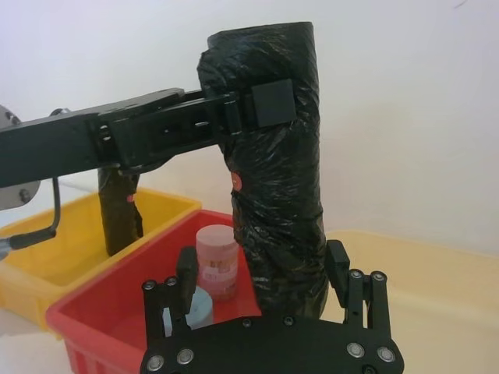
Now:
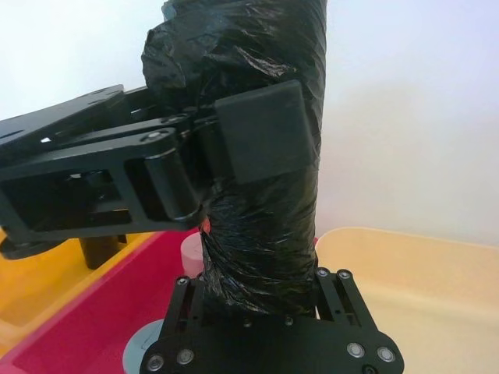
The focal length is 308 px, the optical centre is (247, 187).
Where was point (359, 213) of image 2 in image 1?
[355, 221]
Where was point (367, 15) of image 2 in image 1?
[365, 50]
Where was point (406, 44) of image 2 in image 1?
[397, 75]
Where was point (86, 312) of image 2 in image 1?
[113, 282]
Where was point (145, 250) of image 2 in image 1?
[163, 238]
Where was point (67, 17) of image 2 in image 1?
[107, 38]
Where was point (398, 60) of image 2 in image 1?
[390, 88]
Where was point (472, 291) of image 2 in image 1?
[451, 291]
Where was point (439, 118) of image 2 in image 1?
[425, 139]
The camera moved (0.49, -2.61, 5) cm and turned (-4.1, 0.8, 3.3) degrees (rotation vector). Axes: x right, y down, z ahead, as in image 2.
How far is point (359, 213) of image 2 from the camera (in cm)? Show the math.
Same point in image 1: (355, 221)
Lens distortion: small
With the camera's turn undone = (355, 221) rotated by (4.1, -0.8, -3.3) degrees = (351, 193)
Shift in y = 193 - 213 = -20 px
Pixels from centre = 193 - 187 = 6 px
Depth = (focal length * move down - pixels from centre * move ahead) / shift = (308 * (-2.61) - 6 * 5) / (-20) = (-803.88 - 30) / (-20) = -833.88 / (-20) = 41.7 cm
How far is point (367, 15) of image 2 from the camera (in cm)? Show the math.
Same point in image 1: (365, 50)
Lens distortion: small
With the camera's turn undone = (365, 50) rotated by (4.1, -0.8, -3.3) degrees = (355, 17)
Shift in x = 355 - 367 = -12 px
Pixels from centre = 355 - 247 = 108 px
Depth = (focal length * move right - pixels from centre * move ahead) / shift = (308 * 0.49 - 108 * 5) / (-12) = (150.92 - 540) / (-12) = -389.08 / (-12) = 32.4 cm
